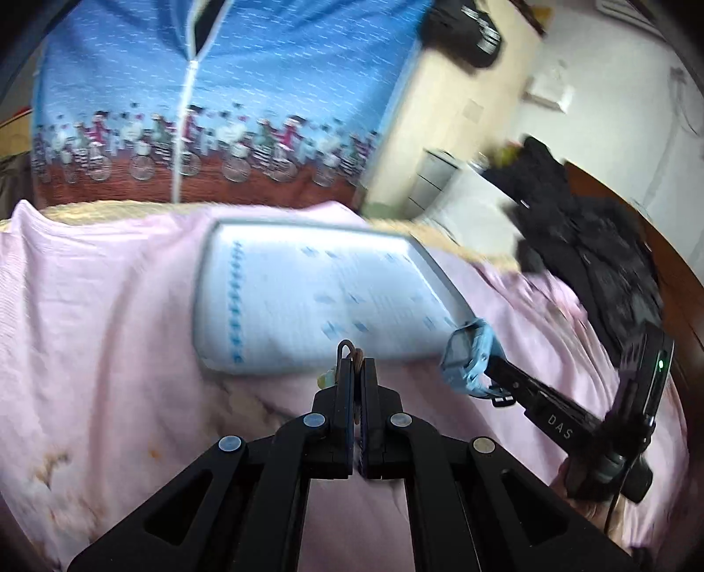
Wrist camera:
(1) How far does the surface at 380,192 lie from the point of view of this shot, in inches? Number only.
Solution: 48.0
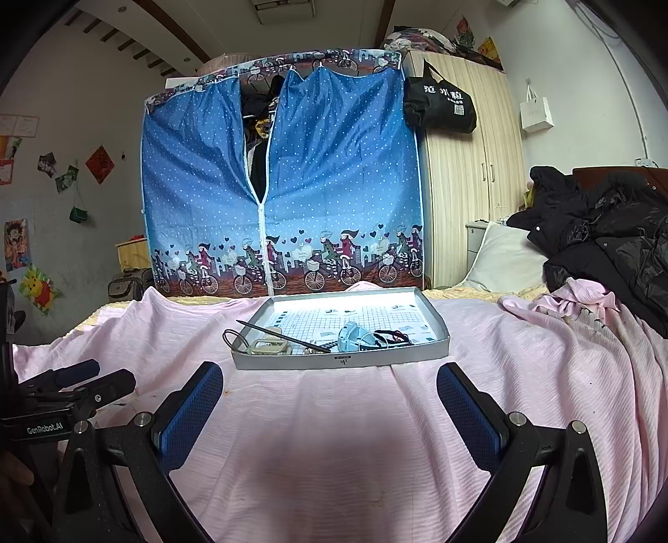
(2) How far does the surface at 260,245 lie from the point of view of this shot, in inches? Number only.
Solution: 46.5
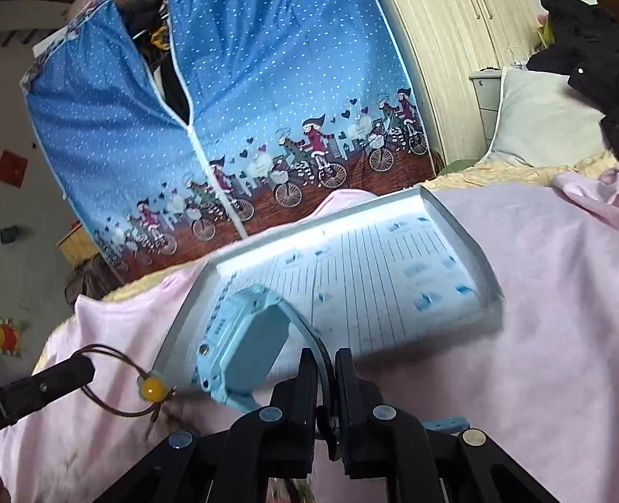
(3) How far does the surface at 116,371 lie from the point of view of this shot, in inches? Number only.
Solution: 12.6
